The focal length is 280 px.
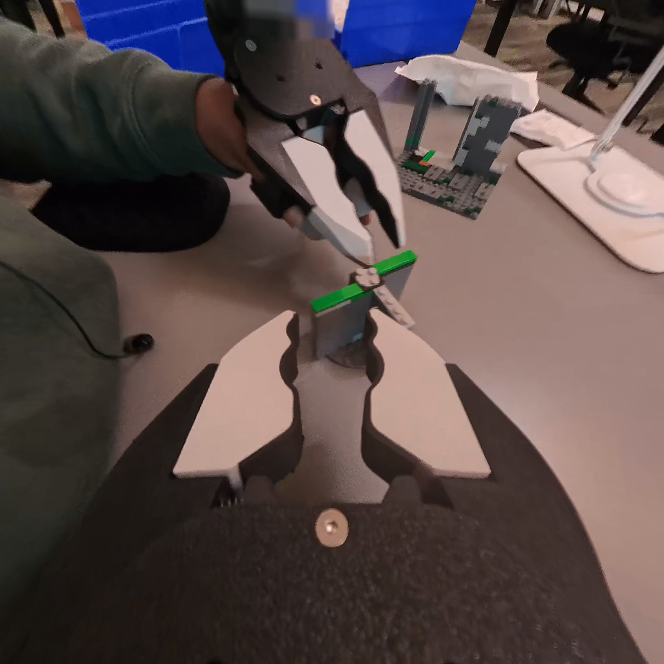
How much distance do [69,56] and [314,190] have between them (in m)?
0.22

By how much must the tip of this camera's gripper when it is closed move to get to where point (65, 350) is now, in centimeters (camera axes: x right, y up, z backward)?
(-14.9, -1.9, -1.1)

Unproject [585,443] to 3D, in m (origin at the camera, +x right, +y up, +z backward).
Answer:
(0.177, -0.078, -0.194)

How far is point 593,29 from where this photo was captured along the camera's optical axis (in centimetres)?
154.4

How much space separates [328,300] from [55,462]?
158mm

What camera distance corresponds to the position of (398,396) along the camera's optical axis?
0.266 ft

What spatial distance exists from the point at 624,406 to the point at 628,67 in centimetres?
183.2

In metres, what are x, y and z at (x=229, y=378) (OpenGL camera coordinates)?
(-0.032, -0.015, -0.087)

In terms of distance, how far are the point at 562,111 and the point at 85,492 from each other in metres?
0.75

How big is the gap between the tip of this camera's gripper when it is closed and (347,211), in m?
0.08

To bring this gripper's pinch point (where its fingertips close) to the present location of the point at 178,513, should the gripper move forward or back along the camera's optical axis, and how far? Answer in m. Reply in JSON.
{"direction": "back", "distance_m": 0.089}

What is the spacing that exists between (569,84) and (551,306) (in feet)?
8.00

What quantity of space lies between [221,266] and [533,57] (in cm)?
412.6

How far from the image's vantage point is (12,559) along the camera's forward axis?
113mm

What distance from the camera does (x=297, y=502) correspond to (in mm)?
170

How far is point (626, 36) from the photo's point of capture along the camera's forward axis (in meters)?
1.17

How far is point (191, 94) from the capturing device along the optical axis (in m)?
0.20

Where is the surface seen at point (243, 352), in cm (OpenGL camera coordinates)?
(-3.1, -0.7, -9.8)

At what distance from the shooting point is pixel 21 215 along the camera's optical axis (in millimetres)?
166

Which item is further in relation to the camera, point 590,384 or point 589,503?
point 590,384

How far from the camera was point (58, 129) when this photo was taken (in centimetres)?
22.0

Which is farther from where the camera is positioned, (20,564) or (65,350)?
(65,350)

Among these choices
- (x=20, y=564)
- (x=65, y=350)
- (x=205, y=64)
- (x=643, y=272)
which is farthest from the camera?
(x=205, y=64)

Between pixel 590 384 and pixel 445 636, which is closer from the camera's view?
pixel 445 636

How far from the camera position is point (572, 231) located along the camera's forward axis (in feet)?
1.01

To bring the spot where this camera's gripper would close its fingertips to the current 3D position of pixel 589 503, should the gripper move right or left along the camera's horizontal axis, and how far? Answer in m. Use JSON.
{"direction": "right", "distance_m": 0.163}

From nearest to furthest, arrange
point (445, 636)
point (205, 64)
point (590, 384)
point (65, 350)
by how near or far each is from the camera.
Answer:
point (445, 636) < point (65, 350) < point (590, 384) < point (205, 64)
